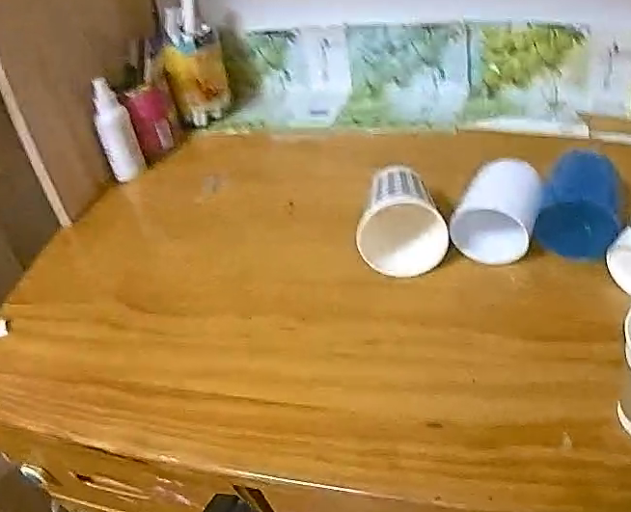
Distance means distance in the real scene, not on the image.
A straight line from the spot at pixel 618,144 to the spot at pixel 439,471 would be 45.2 centimetres long.
Comparing the spot at pixel 414,100 with the spot at pixel 63,54, the nearer to the camera is the spot at pixel 63,54.
The camera sees the spot at pixel 618,144 at a depth of 60.1 centimetres.
The vector from the spot at pixel 193,460 to the spot at pixel 414,100 has a length of 52.9 centimetres.
The spot at pixel 63,54 and the spot at pixel 513,404 sit about 60.8 centimetres from each other.
Of the spot at pixel 439,471 and the spot at pixel 376,357, the one nearer the lens is the spot at pixel 439,471.
The spot at pixel 513,404 appears at a camera distance of 37.7 centimetres.
Relative to the camera, the spot at pixel 193,460 sits at a depth of 39.7 centimetres.
